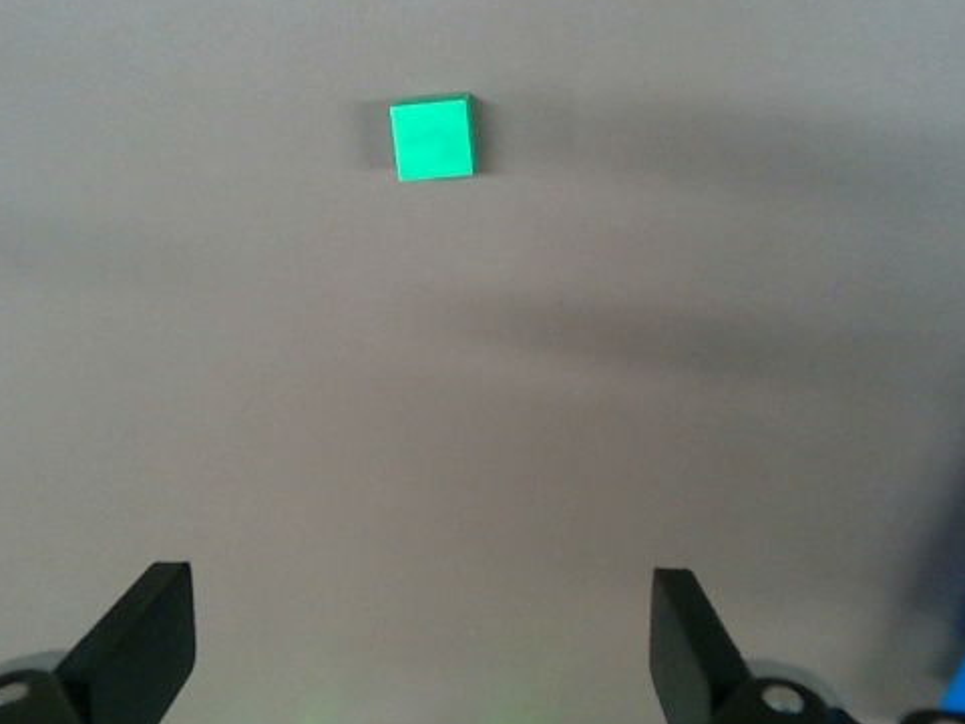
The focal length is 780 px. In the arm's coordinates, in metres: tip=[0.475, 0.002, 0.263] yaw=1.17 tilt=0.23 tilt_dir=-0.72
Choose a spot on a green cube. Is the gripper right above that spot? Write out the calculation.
Green cube: pixel (429, 127)
Spot straight below the gripper: (487, 288)
Error right in the picture ≈ -0.023 m
Error up in the picture ≈ 0.087 m
Picture right, in the arm's axes = (cos(yaw), sin(yaw)) = (cos(1.17), sin(1.17)) = (0.390, 0.921)
Picture up, in the arm's axes = (-sin(yaw), cos(yaw)) = (-0.921, 0.390)
Move = error right · picture right + error up · picture up = -0.023 · (0.390, 0.921) + 0.087 · (-0.921, 0.390) = (-0.089, 0.013) m
Goal = tip + move = (0.475, 0.002) + (-0.089, 0.013) = (0.386, 0.015) m
Length of the move = √((-0.089)² + 0.013²) = 0.090 m
Lined up (within 0.02 m)? 0.090 ≥ 0.02, so no
